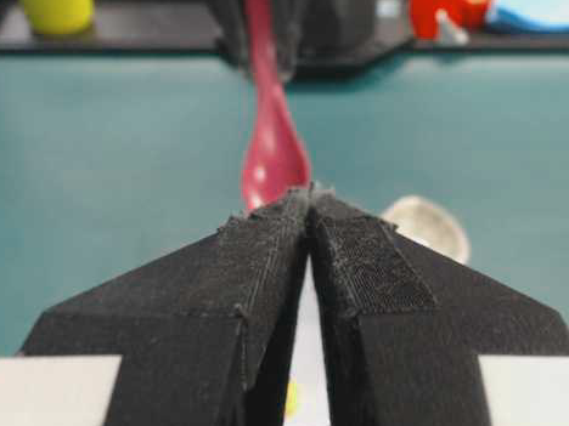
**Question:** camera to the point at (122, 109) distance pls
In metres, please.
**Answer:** The depth is 0.694 m.

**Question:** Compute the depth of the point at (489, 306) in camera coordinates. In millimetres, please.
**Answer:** 67 mm from the camera.

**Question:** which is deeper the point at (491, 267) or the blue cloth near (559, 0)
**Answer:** The blue cloth near (559, 0) is further.

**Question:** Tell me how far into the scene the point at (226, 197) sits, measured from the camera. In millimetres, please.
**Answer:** Approximately 589 mm.

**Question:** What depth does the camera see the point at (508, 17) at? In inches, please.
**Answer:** Looks like 31.8 in.

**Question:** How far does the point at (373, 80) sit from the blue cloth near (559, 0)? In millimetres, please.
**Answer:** It's about 267 mm.

